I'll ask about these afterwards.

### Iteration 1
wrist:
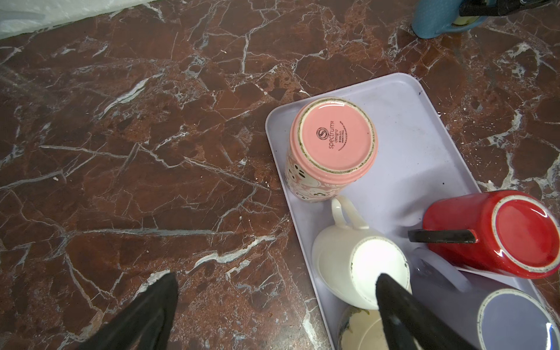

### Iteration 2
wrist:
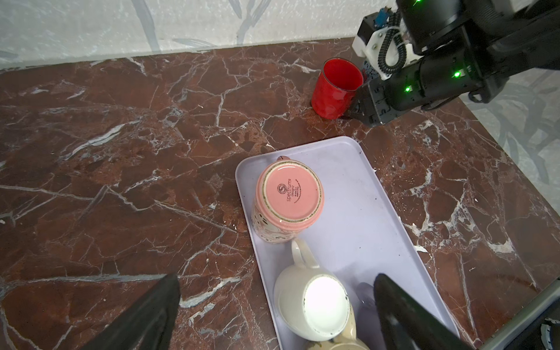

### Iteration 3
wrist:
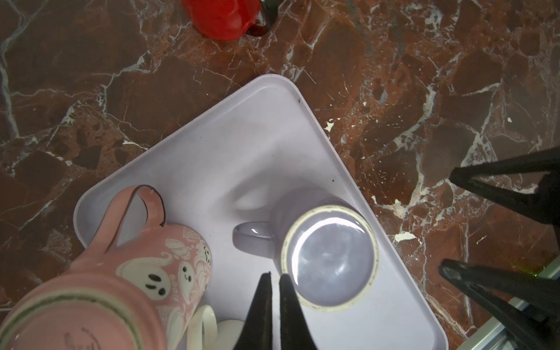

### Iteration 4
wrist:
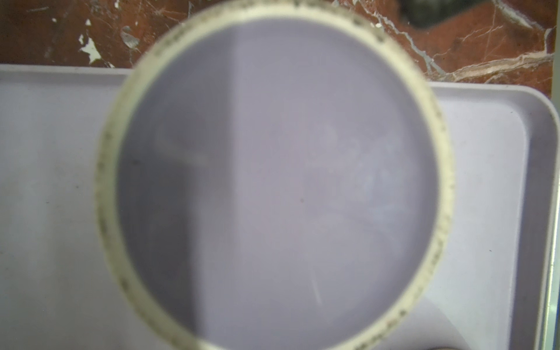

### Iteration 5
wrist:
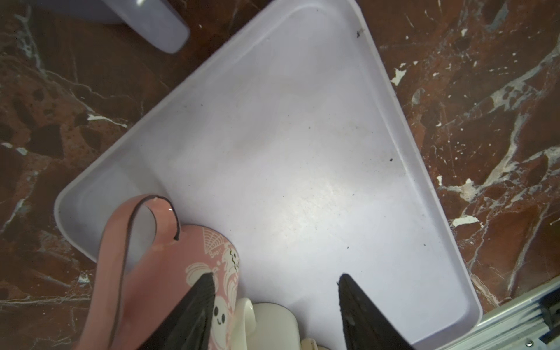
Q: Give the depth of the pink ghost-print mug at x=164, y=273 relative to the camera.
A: Approx. 4.9 in.
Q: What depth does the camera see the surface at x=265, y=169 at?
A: Approx. 6.5 in.
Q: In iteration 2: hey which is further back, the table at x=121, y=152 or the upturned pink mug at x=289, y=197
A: The table.
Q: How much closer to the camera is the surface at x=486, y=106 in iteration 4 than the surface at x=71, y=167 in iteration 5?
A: 0.8 in.
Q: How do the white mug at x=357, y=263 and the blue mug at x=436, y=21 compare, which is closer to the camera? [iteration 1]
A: The white mug.
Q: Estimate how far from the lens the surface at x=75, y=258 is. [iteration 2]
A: Approx. 10.7 in.
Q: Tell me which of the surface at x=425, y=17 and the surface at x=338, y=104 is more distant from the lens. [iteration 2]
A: The surface at x=338, y=104.
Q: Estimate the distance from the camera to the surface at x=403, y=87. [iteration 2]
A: Approx. 10.8 in.
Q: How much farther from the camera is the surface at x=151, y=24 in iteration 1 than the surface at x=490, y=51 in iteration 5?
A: 8.9 in.
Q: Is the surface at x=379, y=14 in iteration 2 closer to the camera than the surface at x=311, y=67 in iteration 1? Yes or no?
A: Yes.
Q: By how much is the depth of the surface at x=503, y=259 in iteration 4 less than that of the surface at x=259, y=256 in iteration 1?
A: 4.9 in.
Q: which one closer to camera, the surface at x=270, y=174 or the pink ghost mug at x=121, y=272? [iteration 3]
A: The pink ghost mug at x=121, y=272.
